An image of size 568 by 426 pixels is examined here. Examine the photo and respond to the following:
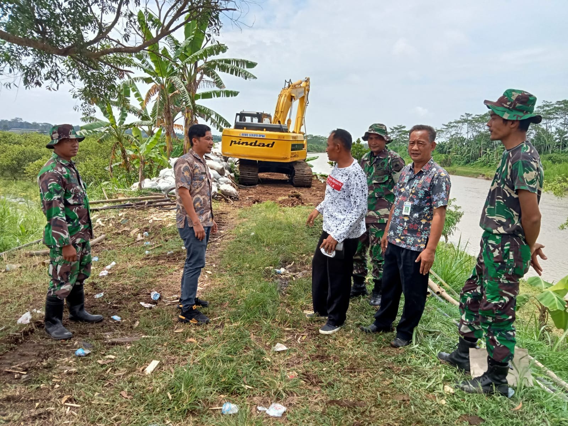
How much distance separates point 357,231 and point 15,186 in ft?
54.7

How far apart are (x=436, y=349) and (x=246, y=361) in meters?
1.50

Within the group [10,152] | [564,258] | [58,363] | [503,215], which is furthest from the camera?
[10,152]

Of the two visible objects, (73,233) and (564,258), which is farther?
(564,258)

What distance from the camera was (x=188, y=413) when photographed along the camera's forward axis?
2193 mm

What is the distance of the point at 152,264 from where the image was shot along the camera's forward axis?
495cm

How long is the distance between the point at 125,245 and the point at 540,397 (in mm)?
5524

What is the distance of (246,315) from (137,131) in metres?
8.85

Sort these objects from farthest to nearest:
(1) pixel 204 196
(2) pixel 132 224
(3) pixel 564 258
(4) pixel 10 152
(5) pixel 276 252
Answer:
(4) pixel 10 152 > (3) pixel 564 258 > (2) pixel 132 224 > (5) pixel 276 252 > (1) pixel 204 196

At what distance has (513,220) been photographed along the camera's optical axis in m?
2.19

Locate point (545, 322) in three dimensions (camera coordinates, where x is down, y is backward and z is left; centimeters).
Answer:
(128, -416, -305)

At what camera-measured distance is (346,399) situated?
232 cm

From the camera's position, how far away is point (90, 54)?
312cm

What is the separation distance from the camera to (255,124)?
1180cm

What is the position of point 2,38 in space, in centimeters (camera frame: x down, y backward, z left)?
(-124, -252, 199)

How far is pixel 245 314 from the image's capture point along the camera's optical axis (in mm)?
3379

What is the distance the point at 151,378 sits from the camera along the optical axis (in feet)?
8.12

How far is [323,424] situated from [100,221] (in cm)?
626

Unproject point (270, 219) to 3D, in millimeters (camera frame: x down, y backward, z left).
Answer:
(133, -6844, 263)

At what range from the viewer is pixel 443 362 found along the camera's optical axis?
268 centimetres

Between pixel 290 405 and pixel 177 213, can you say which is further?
pixel 177 213

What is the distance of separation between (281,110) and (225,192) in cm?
524

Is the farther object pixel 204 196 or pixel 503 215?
pixel 204 196
